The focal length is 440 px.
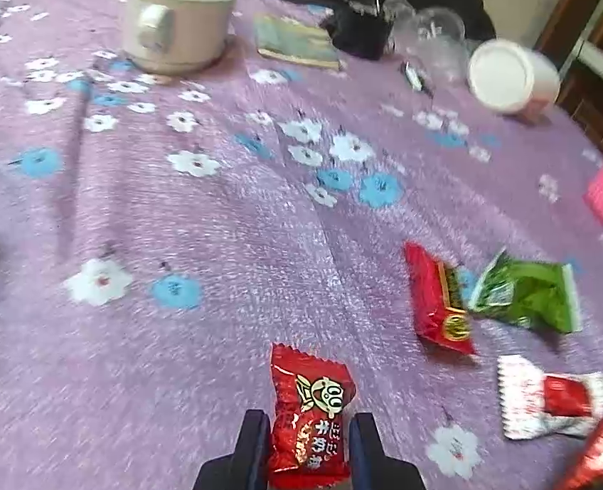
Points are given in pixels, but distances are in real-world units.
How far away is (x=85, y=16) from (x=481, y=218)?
0.416 meters

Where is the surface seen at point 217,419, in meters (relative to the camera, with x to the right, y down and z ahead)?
(-0.029, 0.058, 0.137)

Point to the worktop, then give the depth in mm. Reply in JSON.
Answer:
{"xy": [173, 228], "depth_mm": 192}

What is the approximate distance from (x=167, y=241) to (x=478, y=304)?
0.503ft

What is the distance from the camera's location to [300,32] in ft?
1.438

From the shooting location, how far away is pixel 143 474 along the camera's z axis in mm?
116

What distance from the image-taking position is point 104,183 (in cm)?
19.9

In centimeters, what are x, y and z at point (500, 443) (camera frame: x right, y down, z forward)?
(8.6, 8.2, 16.0)

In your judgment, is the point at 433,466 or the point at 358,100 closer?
the point at 433,466

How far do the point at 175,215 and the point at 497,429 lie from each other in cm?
17.4

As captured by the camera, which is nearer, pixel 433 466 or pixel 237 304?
pixel 433 466

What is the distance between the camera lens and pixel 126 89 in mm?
270

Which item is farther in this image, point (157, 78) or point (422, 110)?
point (422, 110)

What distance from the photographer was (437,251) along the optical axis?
23.4 cm

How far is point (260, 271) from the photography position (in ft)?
0.621

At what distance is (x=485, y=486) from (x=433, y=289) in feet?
0.292

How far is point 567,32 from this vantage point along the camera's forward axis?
1.253 m

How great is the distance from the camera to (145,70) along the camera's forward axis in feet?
0.987
